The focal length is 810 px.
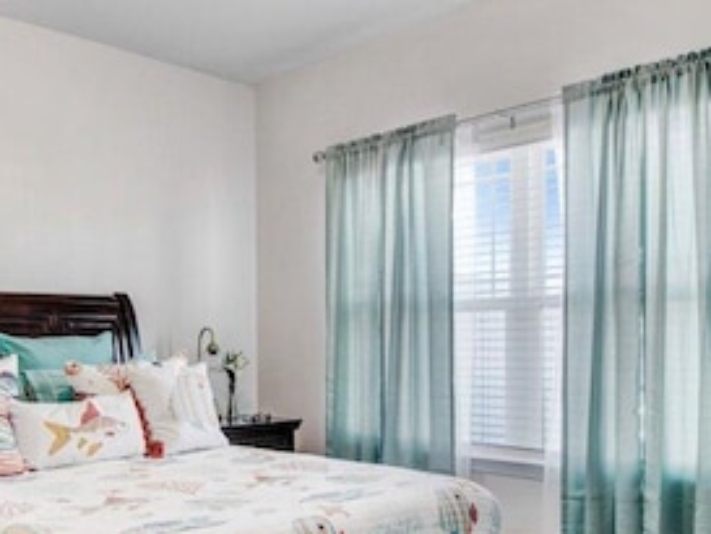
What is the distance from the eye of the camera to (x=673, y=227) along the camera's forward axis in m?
3.41

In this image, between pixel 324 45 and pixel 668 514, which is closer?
pixel 668 514

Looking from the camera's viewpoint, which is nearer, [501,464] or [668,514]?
[668,514]

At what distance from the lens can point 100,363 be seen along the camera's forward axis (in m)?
3.52

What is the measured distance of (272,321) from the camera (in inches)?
191

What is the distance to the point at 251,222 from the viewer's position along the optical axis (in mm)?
4979

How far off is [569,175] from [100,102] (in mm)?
2305

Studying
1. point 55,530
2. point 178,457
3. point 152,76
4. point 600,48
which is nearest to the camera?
point 55,530

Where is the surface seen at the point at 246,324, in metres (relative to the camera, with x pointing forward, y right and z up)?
(4.85, -0.67, -0.34)

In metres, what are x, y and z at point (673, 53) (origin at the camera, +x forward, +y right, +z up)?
(3.57, 1.16, 0.79)

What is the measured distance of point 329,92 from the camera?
4.70 metres

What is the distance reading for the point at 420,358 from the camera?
4053 mm

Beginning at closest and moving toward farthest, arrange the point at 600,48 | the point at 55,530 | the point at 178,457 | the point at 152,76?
1. the point at 55,530
2. the point at 178,457
3. the point at 600,48
4. the point at 152,76

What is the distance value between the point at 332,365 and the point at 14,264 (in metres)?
1.75

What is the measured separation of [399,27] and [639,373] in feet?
6.75

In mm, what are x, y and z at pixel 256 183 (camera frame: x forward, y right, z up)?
(5027, -625, 503)

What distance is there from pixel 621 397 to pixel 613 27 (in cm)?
151

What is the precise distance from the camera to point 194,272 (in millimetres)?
4584

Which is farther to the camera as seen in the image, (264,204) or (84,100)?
(264,204)

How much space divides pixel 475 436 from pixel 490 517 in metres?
1.37

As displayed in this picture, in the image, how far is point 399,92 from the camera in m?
4.38

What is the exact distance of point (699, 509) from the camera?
3.17m

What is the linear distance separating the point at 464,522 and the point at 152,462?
45.4 inches
